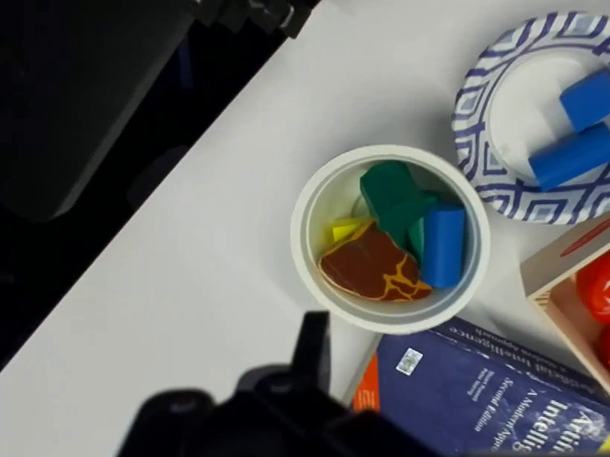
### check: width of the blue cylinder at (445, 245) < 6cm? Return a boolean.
true

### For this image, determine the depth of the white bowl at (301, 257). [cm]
44.2cm

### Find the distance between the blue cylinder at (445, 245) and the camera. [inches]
17.2in

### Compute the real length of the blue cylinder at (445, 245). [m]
0.070m

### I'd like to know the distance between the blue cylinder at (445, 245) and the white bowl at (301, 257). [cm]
11.6cm

